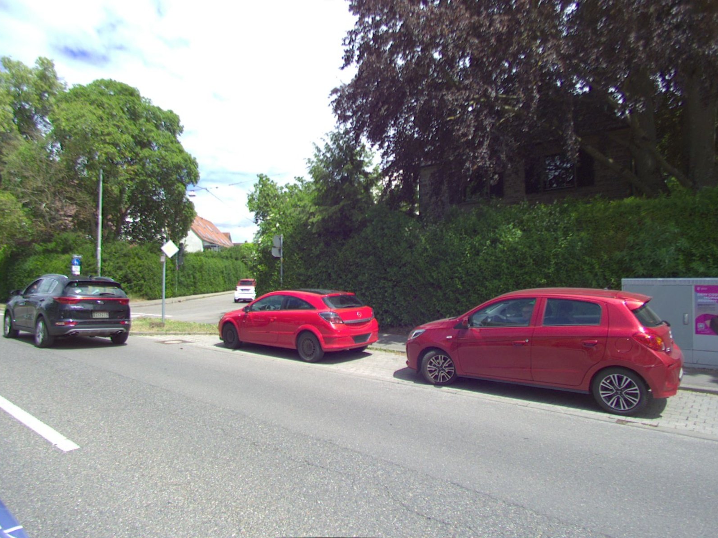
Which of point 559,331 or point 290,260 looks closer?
point 559,331

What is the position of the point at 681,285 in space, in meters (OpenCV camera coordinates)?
(5.64, 0.28, 8.23)

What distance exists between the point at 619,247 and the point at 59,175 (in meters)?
34.2

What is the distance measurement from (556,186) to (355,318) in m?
16.8

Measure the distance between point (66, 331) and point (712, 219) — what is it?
1266 cm

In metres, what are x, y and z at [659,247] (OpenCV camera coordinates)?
(5.68, -0.40, 8.87)

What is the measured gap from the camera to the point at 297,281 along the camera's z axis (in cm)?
1490

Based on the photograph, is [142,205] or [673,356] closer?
[673,356]

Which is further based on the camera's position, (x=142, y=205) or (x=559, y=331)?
(x=142, y=205)

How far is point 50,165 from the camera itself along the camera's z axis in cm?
3056

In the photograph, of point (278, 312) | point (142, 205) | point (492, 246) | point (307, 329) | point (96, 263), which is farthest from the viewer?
point (142, 205)

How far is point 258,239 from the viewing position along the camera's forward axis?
16.8 m

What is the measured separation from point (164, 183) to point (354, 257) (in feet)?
75.2

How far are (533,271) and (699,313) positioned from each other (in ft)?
10.1

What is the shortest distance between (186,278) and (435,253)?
96.8 feet

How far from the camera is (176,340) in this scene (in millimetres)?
12400

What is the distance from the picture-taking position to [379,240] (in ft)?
42.6

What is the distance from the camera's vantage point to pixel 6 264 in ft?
102

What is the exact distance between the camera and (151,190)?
30.3 m

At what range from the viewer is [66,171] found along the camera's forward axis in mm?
32119

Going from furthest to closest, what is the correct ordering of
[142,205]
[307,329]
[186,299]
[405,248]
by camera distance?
1. [186,299]
2. [142,205]
3. [405,248]
4. [307,329]

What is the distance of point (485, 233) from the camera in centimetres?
1118

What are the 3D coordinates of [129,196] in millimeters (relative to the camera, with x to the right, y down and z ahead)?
(-16394, -5048, 30971)
